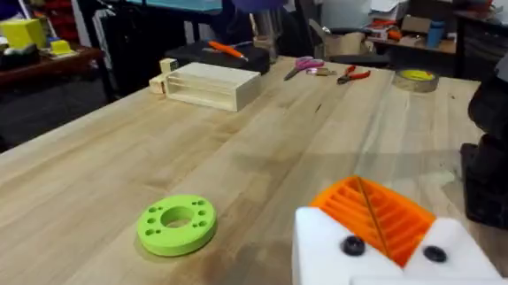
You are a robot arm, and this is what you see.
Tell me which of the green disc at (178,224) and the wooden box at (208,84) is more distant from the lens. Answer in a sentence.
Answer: Comparing the wooden box at (208,84) and the green disc at (178,224), the more distant object is the wooden box.
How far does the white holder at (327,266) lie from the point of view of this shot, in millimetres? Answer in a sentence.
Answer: The distance between the lens and the white holder at (327,266) is 104 millimetres.
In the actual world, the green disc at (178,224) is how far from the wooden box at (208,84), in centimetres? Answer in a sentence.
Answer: Measured in 3D, the distance from the green disc at (178,224) to the wooden box at (208,84) is 38.0 centimetres.
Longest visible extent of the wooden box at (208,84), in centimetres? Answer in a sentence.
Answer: The real-world length of the wooden box at (208,84) comes to approximately 21.0 centimetres.
